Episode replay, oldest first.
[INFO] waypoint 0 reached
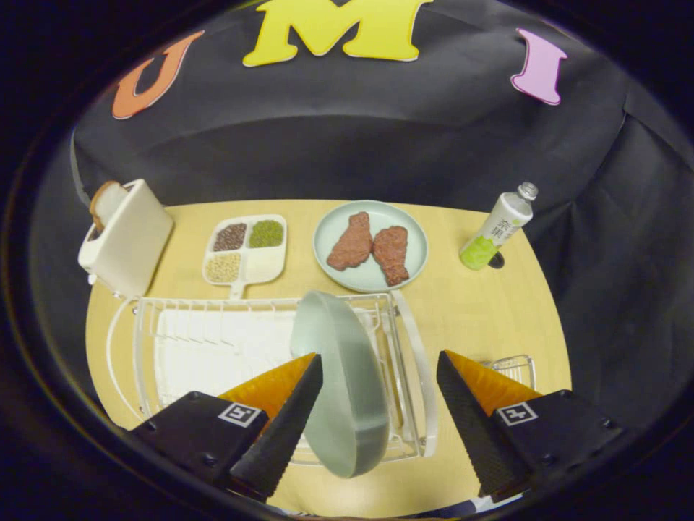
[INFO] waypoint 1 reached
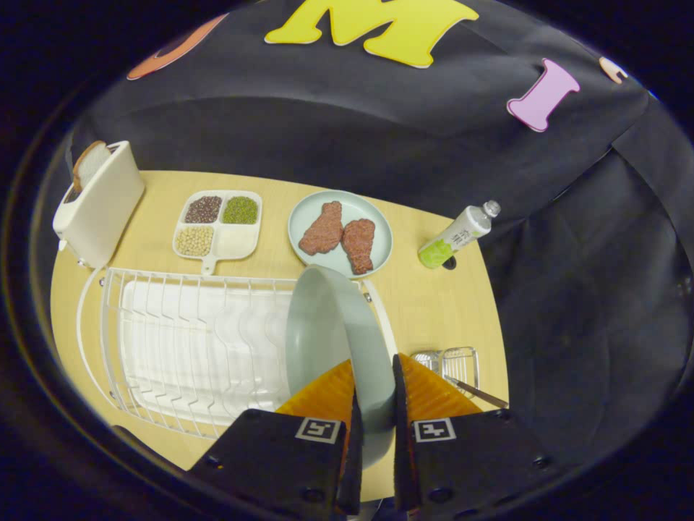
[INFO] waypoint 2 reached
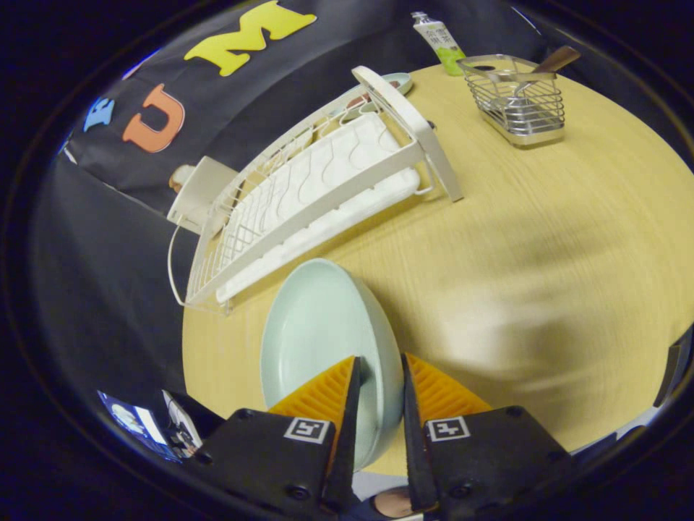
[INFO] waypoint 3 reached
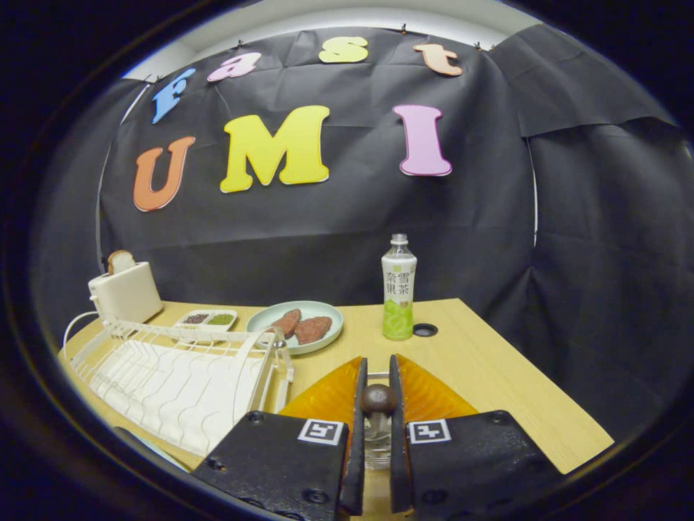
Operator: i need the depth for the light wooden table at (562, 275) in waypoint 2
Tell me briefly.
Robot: 10.9 cm from the camera.
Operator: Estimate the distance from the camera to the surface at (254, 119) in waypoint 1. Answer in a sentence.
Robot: I'd say 40.5 cm.
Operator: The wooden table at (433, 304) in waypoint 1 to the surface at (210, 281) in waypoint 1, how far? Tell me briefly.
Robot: Around 43.3 cm, point to point.
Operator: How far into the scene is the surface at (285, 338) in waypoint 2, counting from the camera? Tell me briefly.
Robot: Close to 23.3 cm.
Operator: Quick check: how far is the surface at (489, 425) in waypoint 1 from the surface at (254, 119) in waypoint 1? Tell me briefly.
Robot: Around 62.8 cm.
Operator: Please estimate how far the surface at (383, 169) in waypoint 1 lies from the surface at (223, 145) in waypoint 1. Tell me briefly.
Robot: Straight line: 44.2 cm.
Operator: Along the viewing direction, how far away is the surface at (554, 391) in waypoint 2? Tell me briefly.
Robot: Maybe 7.5 cm.
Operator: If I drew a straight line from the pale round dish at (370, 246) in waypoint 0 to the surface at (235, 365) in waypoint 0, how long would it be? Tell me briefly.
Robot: About 33.0 cm apart.
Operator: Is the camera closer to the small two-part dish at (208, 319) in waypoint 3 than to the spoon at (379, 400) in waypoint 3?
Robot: no
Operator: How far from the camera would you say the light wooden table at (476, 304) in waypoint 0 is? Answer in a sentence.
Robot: It's 37.1 cm away.
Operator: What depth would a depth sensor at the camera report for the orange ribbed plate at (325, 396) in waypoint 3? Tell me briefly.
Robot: Around 9.4 cm.
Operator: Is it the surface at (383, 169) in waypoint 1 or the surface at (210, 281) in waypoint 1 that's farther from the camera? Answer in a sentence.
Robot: The surface at (383, 169) in waypoint 1, it's more distant.
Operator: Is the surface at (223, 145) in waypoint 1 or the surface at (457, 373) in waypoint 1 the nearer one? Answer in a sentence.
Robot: The nearer one is the surface at (457, 373) in waypoint 1.
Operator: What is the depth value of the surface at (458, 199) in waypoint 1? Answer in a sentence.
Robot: I'd say 68.9 cm.
